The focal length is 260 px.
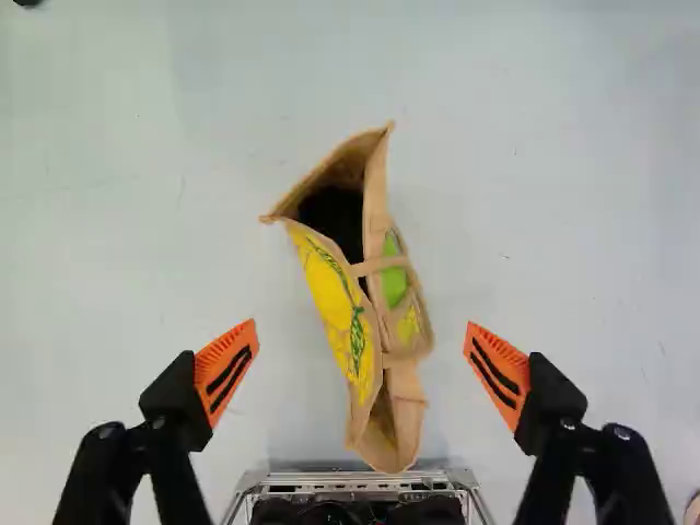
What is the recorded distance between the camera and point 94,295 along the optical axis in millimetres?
665

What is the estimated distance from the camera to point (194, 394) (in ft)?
0.382

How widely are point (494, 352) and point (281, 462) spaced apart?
76.2 centimetres

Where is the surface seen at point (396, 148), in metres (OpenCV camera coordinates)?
(0.089, -0.308, 0.636)

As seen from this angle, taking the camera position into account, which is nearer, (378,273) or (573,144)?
(378,273)

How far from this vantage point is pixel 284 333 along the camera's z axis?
0.669 metres

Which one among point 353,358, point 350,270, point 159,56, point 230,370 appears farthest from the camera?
point 159,56

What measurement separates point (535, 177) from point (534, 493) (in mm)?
743

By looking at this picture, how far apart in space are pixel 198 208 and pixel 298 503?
0.733 metres

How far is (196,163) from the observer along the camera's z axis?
2.107 feet

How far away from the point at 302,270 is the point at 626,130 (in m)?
0.890

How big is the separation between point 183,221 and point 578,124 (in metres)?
1.015

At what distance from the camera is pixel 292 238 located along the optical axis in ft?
2.002

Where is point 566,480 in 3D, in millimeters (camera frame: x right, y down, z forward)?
(70, 70, 86)

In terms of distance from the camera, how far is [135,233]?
65.4cm

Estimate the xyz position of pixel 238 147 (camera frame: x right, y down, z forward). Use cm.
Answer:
(-29.8, -31.3, 63.9)

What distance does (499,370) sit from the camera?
13.8cm

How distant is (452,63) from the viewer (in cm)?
62.4

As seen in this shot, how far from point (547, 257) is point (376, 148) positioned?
22.59 inches

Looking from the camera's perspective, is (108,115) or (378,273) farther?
(108,115)

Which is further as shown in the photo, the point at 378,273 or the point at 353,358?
the point at 353,358

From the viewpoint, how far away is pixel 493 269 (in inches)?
25.87

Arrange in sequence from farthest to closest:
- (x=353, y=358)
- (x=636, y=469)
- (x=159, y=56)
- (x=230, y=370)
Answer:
(x=159, y=56) → (x=353, y=358) → (x=230, y=370) → (x=636, y=469)
